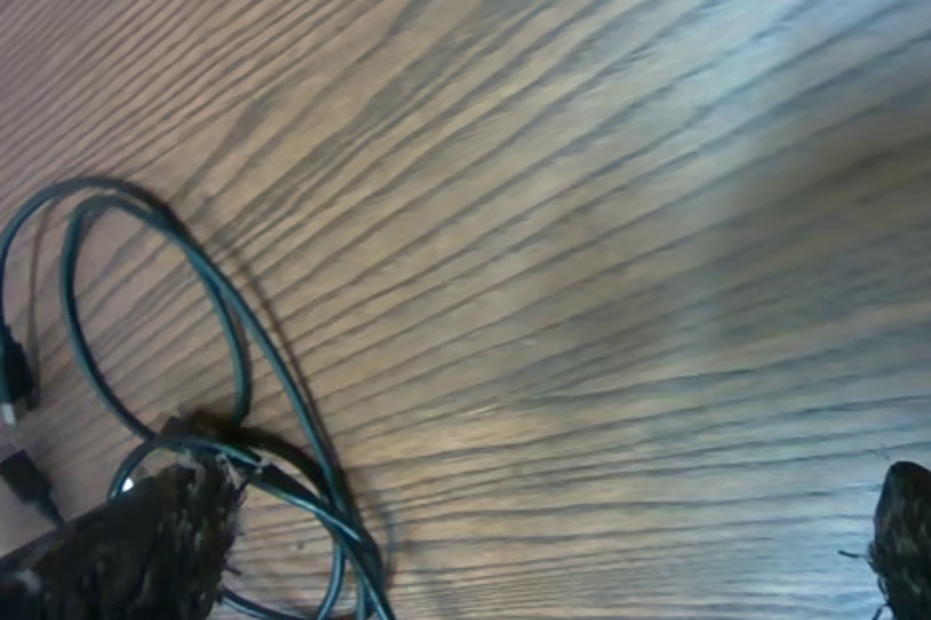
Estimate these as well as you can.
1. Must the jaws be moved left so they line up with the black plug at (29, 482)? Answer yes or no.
yes
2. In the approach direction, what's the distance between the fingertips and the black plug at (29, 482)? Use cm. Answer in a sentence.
The black plug at (29, 482) lies ahead of the gripper tips, along the gripper axis, by 16.1 centimetres.
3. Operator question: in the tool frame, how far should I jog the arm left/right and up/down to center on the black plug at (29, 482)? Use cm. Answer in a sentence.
Move the gripper 25.6 centimetres to the left and 15.5 centimetres down.
